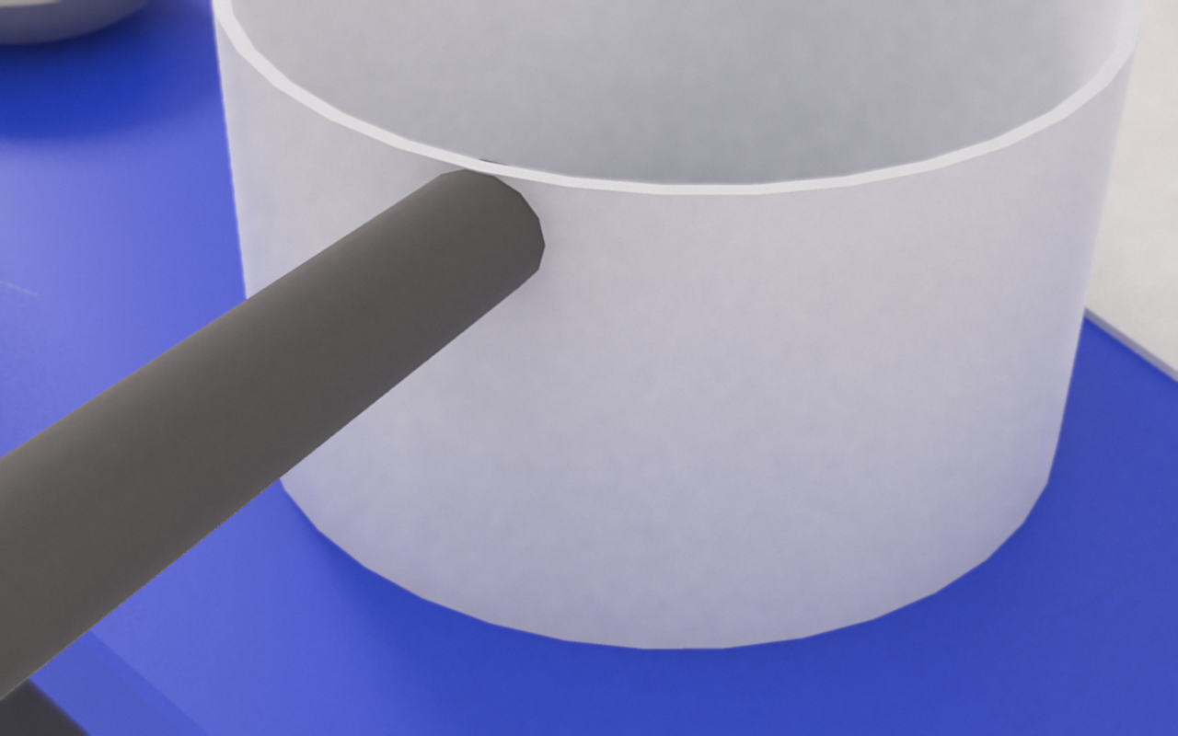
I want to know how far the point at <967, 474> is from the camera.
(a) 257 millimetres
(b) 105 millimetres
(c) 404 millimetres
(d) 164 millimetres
c
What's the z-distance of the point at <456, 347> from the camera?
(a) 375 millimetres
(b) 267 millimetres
a
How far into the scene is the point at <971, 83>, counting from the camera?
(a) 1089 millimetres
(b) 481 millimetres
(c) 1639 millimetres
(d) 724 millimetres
b
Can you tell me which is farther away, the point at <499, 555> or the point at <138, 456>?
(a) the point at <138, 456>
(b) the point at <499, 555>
b
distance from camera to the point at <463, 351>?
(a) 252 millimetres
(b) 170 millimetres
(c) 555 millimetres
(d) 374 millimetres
d
